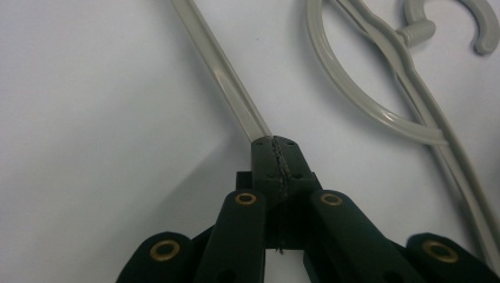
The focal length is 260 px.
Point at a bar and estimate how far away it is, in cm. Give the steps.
Position in the image: (228, 76)
Edge pixels: (212, 73), (229, 63)
Size in the image = √((229 − 212)² + (73 − 63)²) = 20 px
True size ≈ 1.0 cm
Distance = focal length × true size / size in the image = 260 × 1.0 / 20 = 13.0 cm
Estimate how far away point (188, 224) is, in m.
0.120
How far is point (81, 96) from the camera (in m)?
0.135
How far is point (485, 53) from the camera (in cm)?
16.9
